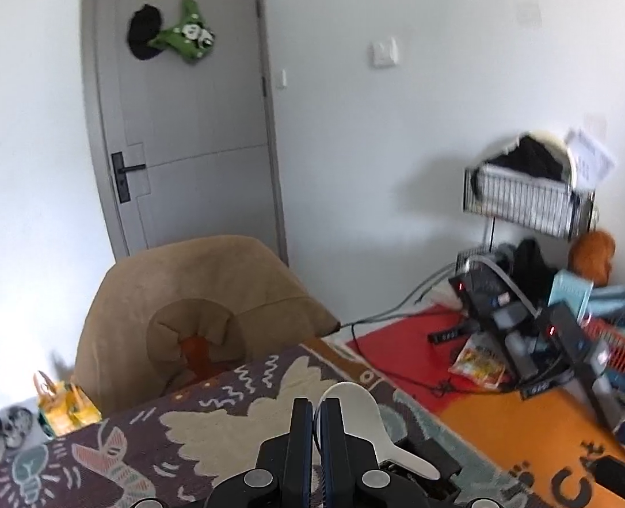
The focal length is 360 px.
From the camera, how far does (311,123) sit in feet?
4.598

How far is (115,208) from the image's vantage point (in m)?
1.401

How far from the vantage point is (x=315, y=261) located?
65.26 inches

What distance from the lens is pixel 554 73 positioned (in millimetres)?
547

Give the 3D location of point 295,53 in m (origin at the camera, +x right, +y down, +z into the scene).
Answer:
(-0.072, -0.874, 1.359)

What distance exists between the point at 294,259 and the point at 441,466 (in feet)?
5.419

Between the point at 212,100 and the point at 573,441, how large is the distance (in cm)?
171.9

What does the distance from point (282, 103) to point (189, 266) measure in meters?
1.140

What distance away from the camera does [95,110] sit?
122.8 centimetres

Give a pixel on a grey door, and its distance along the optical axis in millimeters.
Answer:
(190, 113), 1464 millimeters

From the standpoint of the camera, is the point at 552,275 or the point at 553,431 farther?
the point at 552,275

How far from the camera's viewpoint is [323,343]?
0.608m

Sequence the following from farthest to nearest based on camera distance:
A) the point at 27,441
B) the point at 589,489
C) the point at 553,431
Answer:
the point at 27,441, the point at 553,431, the point at 589,489

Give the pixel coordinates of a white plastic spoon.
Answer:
(363, 423)

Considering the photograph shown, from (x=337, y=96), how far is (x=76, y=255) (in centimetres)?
127.7

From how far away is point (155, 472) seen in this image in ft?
1.167

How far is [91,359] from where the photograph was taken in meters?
0.592

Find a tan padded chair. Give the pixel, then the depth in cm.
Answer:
[196, 314], 69.0 cm

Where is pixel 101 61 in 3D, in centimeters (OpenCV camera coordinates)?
(-88.6, -87.6, 116.6)

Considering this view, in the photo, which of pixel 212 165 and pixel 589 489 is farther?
pixel 212 165
